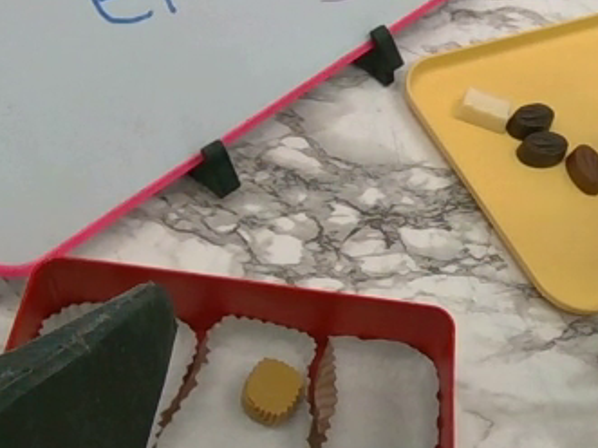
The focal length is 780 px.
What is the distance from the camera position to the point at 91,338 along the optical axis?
12.1 centimetres

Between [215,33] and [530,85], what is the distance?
240 mm

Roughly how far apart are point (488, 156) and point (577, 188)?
6.5 cm

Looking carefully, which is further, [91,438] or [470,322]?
[470,322]

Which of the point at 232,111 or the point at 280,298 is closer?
the point at 280,298

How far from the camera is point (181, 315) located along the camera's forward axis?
41.7cm

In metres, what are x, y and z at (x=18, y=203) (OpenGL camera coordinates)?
(-0.134, 0.011, -0.413)

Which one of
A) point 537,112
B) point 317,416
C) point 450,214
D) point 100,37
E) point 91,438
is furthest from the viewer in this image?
point 537,112

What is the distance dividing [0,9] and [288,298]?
0.634 ft

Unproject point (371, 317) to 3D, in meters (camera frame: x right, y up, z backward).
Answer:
(0.038, -0.047, -0.398)

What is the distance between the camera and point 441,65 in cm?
56.0

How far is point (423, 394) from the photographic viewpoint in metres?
0.41

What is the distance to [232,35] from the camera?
0.47 metres

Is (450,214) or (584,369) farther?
(450,214)

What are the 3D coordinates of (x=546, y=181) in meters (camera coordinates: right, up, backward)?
(0.168, 0.029, -0.513)

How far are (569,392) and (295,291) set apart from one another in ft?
0.57

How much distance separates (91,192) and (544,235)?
27.1 cm

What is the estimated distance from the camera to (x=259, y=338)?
416 millimetres

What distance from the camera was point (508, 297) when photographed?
1.519 feet

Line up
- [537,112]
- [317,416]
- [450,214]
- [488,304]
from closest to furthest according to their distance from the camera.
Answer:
[317,416] < [488,304] < [450,214] < [537,112]

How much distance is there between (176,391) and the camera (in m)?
0.40

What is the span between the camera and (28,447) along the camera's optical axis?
103mm

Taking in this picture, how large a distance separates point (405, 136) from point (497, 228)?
0.09 m
